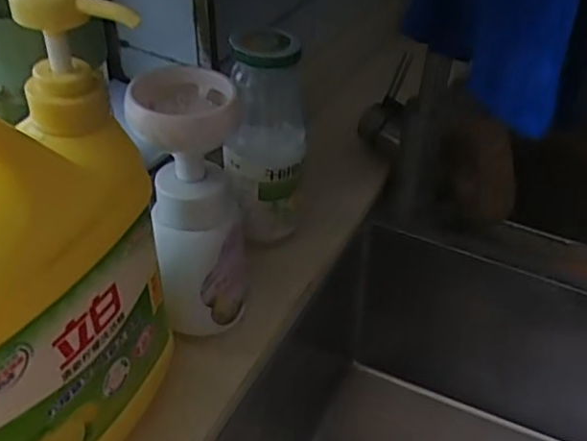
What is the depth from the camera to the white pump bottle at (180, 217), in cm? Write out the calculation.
Edges: (171, 66), (229, 329)
Actual size across the view ≈ 17.6 cm
Apparent size = √((229 − 171)² + (329 − 66)²) = 269 px
Focal length ≈ 630 px
Depth = focal length × actual size ÷ apparent size = 630 × 17.6 ÷ 269 = 41.2 cm
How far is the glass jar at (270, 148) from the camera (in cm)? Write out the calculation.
Edges: (265, 28), (265, 243)
Actual size across the view ≈ 16.5 cm
Apparent size = 243 − 28 = 215 px
Depth = focal length × actual size ÷ apparent size = 630 × 16.5 ÷ 215 = 48.3 cm
